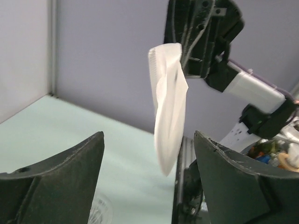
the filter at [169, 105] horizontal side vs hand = right
